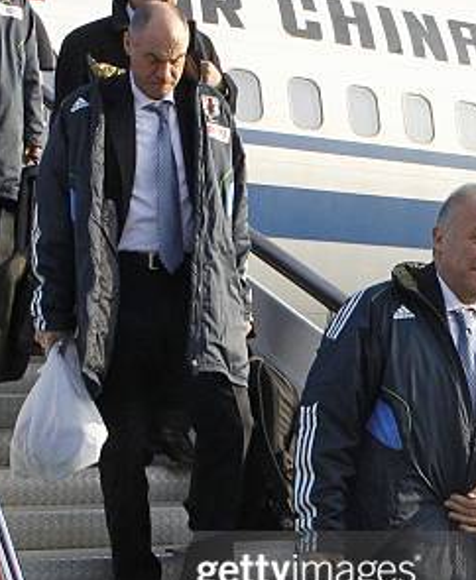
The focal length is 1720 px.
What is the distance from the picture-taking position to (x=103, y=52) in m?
5.39

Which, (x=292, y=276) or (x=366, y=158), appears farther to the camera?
(x=366, y=158)

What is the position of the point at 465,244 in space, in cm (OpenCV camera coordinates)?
(54, -11, 416)

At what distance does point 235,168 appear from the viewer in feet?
17.2

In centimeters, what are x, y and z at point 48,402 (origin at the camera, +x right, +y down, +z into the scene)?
(-52, 30, 467)

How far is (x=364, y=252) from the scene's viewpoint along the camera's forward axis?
11.0 meters

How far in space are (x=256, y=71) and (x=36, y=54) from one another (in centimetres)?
437

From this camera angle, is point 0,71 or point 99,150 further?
point 0,71

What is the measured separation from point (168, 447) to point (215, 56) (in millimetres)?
1448

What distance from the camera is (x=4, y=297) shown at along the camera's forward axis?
5.53 metres

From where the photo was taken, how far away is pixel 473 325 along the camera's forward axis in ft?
13.8

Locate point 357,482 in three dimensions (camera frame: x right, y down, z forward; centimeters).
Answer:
(28, 46, 411)

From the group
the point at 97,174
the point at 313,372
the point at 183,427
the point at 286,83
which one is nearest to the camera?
the point at 313,372

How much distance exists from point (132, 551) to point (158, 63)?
1.43 meters

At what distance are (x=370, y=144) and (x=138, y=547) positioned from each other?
6671 millimetres

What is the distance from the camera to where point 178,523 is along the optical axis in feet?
18.9

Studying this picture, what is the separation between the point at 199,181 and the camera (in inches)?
197

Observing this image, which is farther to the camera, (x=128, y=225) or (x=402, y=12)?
(x=402, y=12)

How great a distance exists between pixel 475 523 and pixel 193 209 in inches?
55.8

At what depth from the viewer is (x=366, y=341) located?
4077mm

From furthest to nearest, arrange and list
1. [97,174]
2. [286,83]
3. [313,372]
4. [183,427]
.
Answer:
[286,83] → [183,427] → [97,174] → [313,372]

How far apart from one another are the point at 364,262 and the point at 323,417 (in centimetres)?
704

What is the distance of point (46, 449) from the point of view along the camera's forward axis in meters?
4.60
